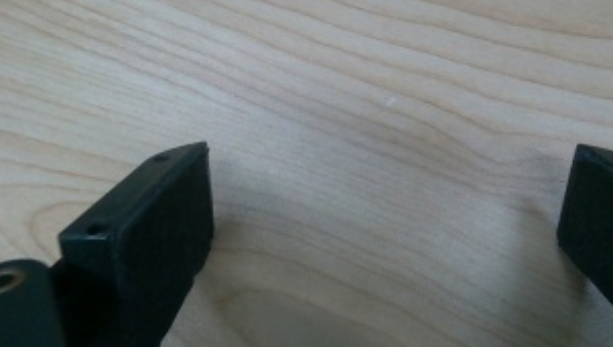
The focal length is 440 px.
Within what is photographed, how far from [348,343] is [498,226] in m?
0.043

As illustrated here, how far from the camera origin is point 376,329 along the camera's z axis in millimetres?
94

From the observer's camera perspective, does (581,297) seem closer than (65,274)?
No

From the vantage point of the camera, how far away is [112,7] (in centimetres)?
13.9

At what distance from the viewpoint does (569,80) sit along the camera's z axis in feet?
0.377

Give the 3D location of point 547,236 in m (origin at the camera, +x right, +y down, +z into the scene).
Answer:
(0.056, 0.015, 0.099)

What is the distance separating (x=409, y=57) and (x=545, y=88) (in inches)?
1.50

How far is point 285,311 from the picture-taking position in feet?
0.320

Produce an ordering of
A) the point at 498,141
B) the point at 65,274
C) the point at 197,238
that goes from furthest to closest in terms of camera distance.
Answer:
the point at 498,141 > the point at 197,238 > the point at 65,274

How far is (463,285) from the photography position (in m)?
0.096

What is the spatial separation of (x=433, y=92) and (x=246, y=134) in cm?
5.1

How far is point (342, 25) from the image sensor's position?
129 mm

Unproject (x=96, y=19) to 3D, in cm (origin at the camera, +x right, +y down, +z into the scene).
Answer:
(-6.4, -4.7, 13.8)

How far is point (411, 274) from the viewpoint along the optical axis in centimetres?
9.8

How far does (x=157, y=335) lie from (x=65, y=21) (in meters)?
0.110

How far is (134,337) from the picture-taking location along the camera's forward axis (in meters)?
0.066

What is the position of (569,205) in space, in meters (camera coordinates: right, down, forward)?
(0.053, 0.007, 0.086)

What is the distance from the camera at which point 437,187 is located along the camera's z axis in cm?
10.6

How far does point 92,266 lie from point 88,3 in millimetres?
110

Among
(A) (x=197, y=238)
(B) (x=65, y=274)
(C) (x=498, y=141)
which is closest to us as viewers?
(B) (x=65, y=274)

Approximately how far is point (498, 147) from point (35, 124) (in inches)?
4.81

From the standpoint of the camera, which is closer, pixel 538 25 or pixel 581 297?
pixel 581 297
